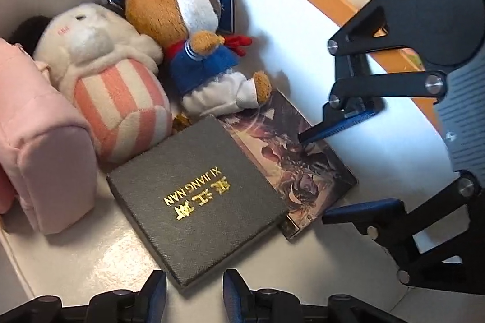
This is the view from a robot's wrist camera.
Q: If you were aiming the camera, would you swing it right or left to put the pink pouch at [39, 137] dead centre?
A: Left.
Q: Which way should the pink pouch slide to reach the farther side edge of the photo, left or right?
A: Right.
